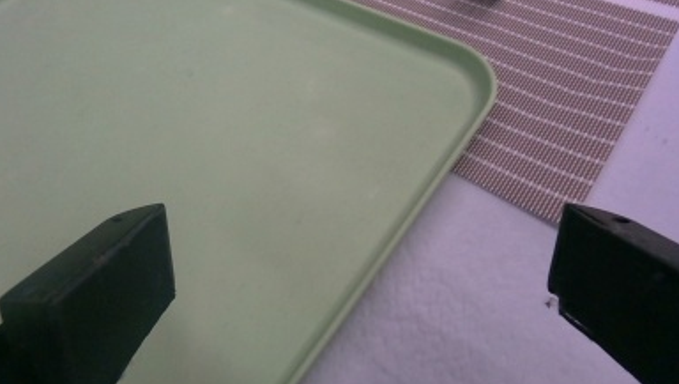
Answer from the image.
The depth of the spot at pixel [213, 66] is 23.9cm.
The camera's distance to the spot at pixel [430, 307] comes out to 16.1cm.
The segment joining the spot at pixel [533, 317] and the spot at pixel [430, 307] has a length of 4.0cm.
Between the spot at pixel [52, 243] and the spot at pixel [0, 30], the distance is 20.8cm.
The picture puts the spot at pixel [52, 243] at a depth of 19.1cm.
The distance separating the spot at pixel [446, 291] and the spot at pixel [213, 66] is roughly 18.9cm.
